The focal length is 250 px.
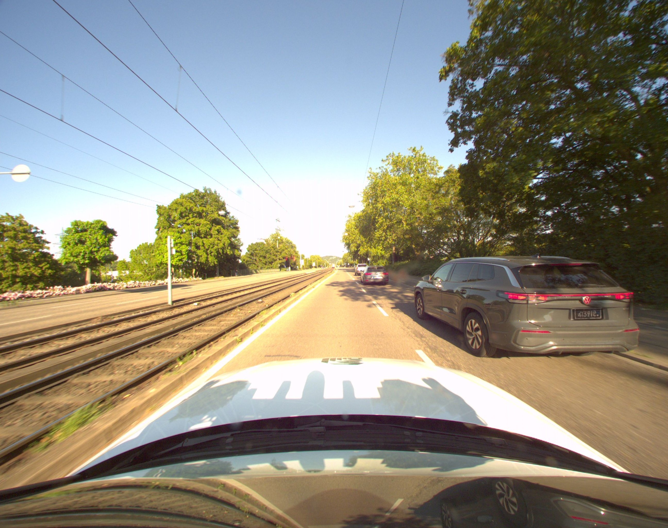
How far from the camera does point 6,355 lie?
556cm

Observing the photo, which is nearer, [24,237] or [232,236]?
[24,237]

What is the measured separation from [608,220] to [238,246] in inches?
1916

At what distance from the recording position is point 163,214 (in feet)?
129

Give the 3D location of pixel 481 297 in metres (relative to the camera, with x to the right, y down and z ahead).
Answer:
(2.23, 0.53, 3.90)

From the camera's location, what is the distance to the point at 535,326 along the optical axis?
2918 millimetres

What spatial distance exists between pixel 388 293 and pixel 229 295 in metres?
10.4

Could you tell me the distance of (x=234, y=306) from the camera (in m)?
10.6

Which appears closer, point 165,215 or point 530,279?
point 530,279

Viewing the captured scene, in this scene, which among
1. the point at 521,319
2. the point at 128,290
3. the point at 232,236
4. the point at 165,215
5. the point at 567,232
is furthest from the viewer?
the point at 232,236

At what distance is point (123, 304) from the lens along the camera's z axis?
13.3 meters

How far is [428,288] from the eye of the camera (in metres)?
6.10

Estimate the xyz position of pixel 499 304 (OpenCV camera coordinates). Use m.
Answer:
(2.22, 0.57, 3.45)

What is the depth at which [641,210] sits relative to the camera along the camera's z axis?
23.0ft

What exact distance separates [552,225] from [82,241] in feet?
113

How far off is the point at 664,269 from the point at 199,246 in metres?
54.2

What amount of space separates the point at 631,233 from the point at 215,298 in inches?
707

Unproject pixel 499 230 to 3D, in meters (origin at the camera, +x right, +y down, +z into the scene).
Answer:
(9.43, -1.83, 14.69)

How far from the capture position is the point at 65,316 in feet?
33.6

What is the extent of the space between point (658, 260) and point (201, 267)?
5281cm

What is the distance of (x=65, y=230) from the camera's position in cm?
2188

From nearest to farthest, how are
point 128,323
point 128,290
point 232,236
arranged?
1. point 128,323
2. point 128,290
3. point 232,236

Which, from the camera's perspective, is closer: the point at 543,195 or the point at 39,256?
the point at 543,195
